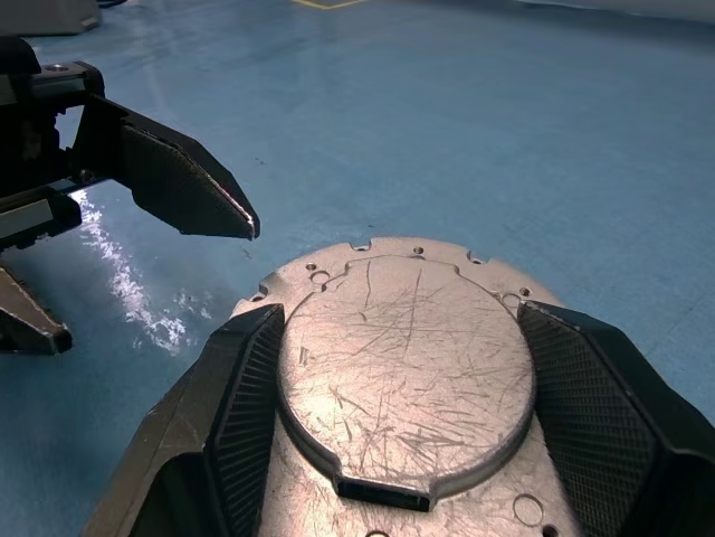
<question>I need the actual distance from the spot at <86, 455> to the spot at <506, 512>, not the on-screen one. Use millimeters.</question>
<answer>approx. 117 mm</answer>
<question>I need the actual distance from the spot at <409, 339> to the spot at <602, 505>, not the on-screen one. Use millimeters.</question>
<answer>approx. 46 mm</answer>
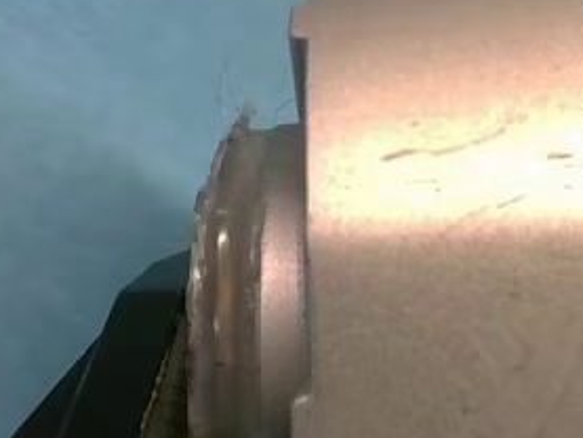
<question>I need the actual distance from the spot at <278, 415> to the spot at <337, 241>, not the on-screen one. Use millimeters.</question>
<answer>approx. 16 mm</answer>
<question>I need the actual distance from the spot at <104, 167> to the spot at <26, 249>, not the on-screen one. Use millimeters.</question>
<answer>approx. 24 mm</answer>
